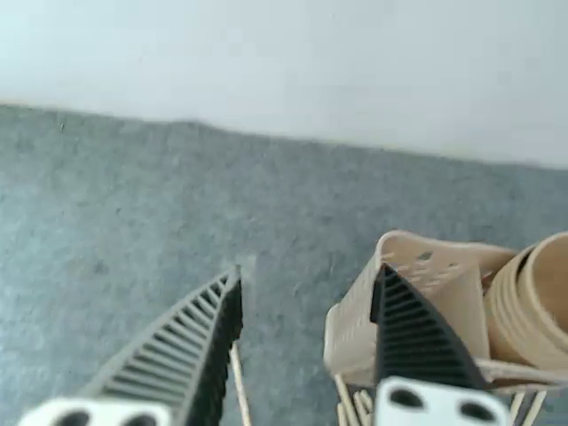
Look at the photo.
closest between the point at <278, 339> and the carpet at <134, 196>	The point at <278, 339>.
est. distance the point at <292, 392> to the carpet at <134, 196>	24.4 cm.
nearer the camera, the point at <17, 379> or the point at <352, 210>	The point at <17, 379>.
